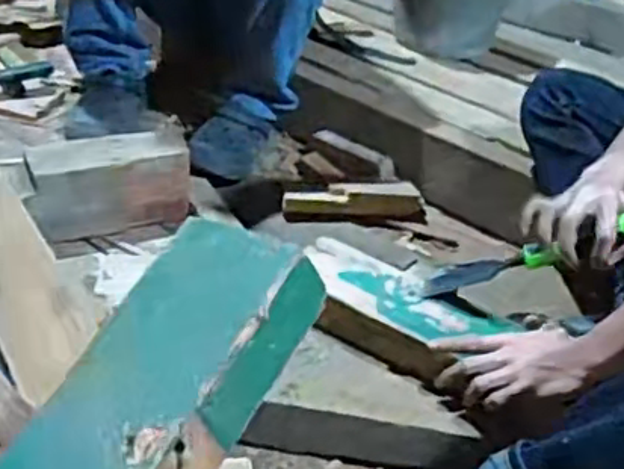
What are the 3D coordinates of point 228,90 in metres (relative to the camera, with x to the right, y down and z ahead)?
(-0.142, -0.247, 1.462)

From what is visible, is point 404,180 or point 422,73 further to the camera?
point 422,73

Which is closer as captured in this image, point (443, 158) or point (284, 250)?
point (284, 250)

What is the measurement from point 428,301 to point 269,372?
0.471 m

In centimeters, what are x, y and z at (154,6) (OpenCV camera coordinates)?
(-26.9, -39.0, 146.8)

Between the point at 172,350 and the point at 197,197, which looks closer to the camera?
the point at 172,350

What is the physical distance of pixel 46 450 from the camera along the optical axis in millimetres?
506

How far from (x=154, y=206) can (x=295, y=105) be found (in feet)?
1.097

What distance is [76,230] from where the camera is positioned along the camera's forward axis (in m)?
1.234

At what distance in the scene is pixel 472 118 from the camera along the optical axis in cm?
141.0

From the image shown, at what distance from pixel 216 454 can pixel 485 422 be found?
0.478 m

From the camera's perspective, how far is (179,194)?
4.085 ft

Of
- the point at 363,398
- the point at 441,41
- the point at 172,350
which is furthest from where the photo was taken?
the point at 441,41

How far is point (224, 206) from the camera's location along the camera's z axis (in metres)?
1.266

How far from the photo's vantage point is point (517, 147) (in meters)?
1.330

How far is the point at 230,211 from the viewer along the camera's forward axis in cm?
126.3

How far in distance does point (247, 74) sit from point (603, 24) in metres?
0.943

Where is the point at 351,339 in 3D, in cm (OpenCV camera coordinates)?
(4.5, 12.2, 98.8)

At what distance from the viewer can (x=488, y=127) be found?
1.382 m

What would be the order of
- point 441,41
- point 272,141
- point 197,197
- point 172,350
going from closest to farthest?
1. point 172,350
2. point 197,197
3. point 272,141
4. point 441,41

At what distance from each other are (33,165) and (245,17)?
46.4 cm

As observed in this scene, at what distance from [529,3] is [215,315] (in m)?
1.717

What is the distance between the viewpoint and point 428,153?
135.4 cm
